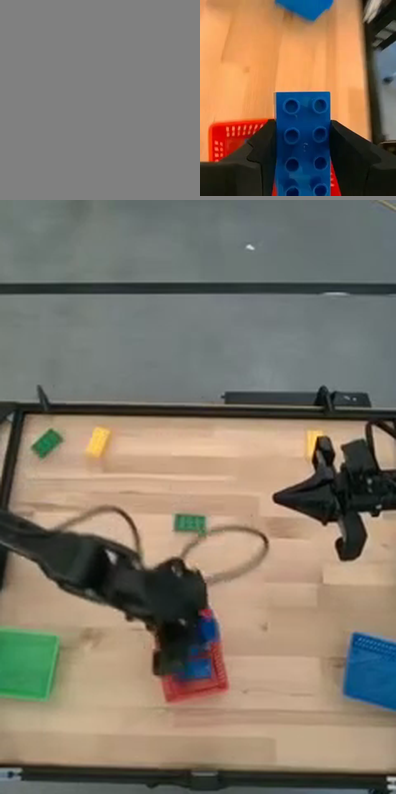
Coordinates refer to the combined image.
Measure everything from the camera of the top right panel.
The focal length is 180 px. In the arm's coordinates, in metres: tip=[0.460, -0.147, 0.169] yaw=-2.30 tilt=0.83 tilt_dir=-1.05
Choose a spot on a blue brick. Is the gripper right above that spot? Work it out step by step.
Blue brick: pixel (303, 144)
Where the gripper would land: (303, 130)
Gap right in the image ≈ -0.004 m
Gap up in the image ≈ -0.010 m
Image right, in the arm's axes = (cos(yaw), sin(yaw)) = (cos(-2.30), sin(-2.30)) = (-0.666, -0.746)
Image up, in the arm's axes = (-sin(yaw), cos(yaw)) = (0.746, -0.666)
Move = gap right · image right + gap up · image up = -0.004 · (-0.666, -0.746) + (-0.010) · (0.746, -0.666) = (-0.005, 0.010) m
Goal = tip + move = (0.460, -0.147) + (-0.005, 0.010) = (0.455, -0.137) m
Distance to move = √((-0.005)² + 0.010²) = 0.011 m
Lined up (within 0.02 m)? 0.011 < 0.02, so yes
